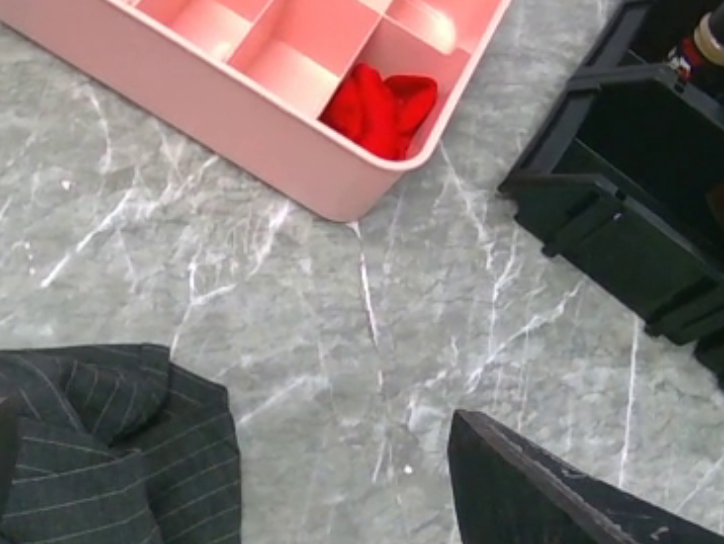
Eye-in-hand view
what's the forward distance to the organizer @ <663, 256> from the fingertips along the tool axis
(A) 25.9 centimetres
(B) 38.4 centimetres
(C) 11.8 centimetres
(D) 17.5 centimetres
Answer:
(A) 25.9 centimetres
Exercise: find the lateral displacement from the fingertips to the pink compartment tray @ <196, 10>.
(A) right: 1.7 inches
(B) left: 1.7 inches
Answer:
(B) left: 1.7 inches
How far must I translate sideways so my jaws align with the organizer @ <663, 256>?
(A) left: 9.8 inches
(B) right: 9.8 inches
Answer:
(B) right: 9.8 inches
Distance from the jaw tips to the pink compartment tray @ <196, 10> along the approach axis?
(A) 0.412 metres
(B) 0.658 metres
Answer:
(A) 0.412 metres
